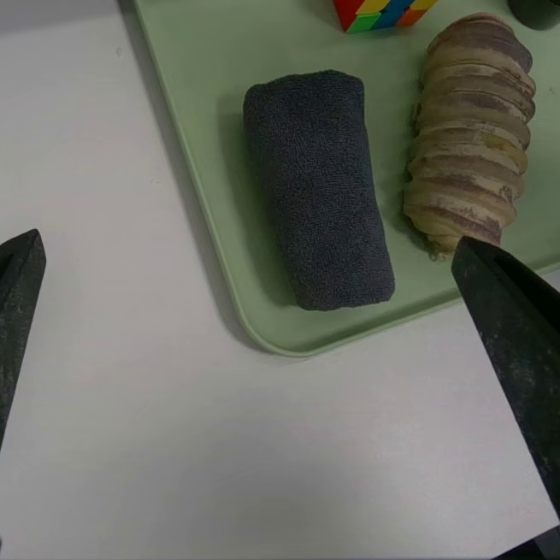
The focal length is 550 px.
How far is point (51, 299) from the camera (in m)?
0.287
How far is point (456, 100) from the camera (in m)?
0.316
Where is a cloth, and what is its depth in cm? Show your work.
Position in the image: (305, 108)
Endpoints: (299, 75), (336, 308)
Size in pixels = sqrt((336 - 299)^2 + (308 - 75)^2) = 236 px
Physical size: about 12.4 cm
Depth = focal length * physical size / size in pixels = 550 * 12.4 / 236 = 28.9 cm
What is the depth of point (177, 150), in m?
0.318
